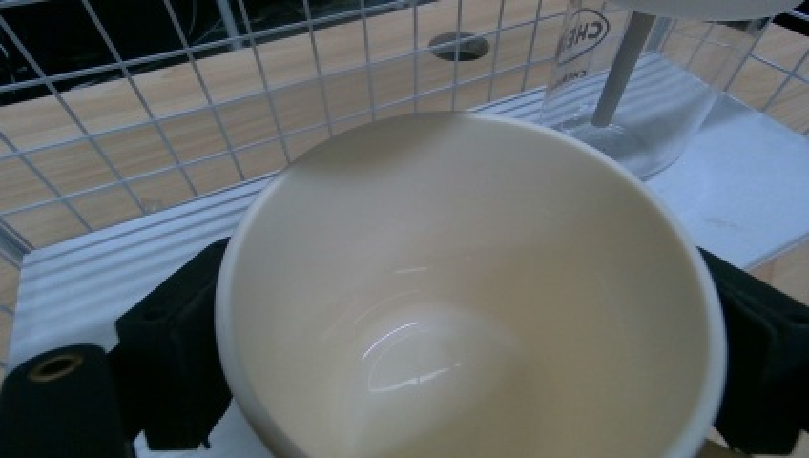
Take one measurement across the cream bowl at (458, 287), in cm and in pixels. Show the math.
Actual span ≈ 8.3 cm
Opposite edges: (218, 285), (712, 285)
Apparent span = 712 - 218 = 494 px
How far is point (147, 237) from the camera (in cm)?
19.4
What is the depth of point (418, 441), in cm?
10.0
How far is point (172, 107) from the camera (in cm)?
28.4
